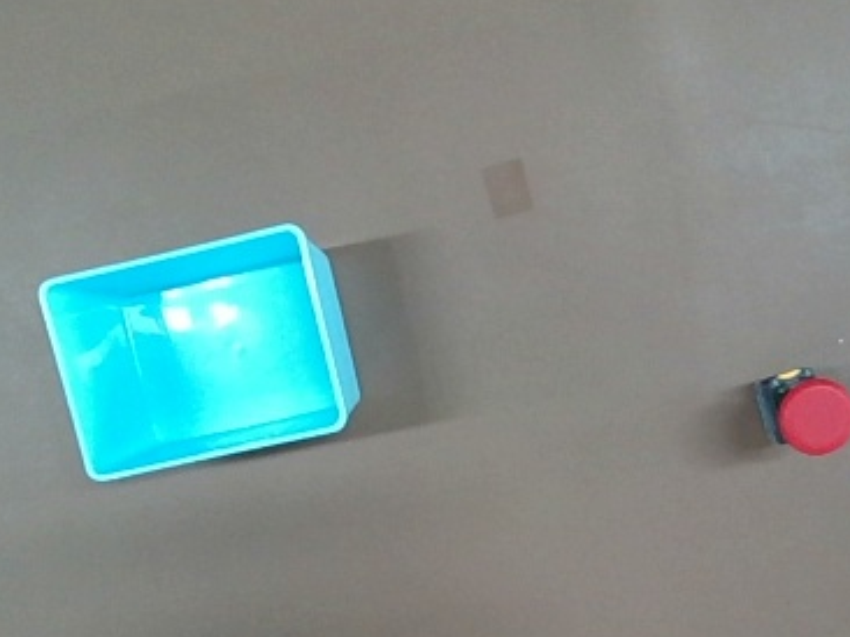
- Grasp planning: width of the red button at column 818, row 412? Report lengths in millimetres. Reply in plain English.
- Width-wise, the red button at column 818, row 412 comes in at 39 millimetres.
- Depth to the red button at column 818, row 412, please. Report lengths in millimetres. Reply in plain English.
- Along the camera's viewing axis, the red button at column 818, row 412 is 447 millimetres out.
